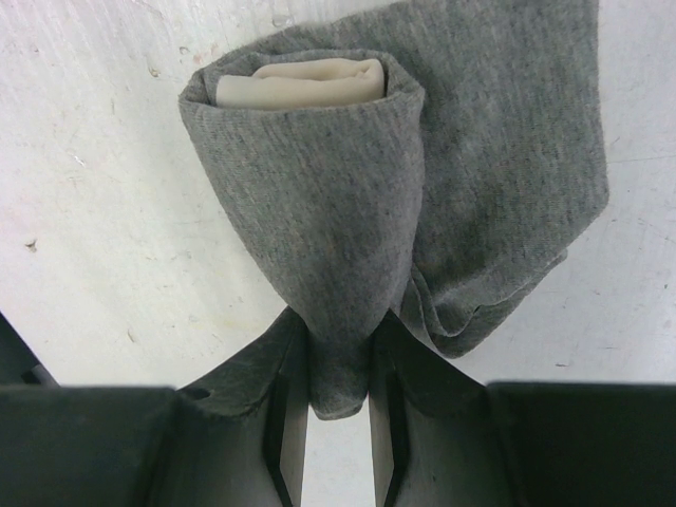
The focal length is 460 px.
What distance separates point <290, 412> from the camera, in meters? Leave out the unit. Answer: 0.098
What distance separates point <164, 147> from the camera, in meters? Leave out the unit. Answer: 0.133
What distance separates point <351, 265> from the camera, in meters? Leave out the unit. Answer: 0.104
What distance separates point <561, 317> from the camera, in meters? Leave out the unit. Answer: 0.146
What distance separates point <333, 41> from the camera, in meters? Leave out the unit. Answer: 0.104
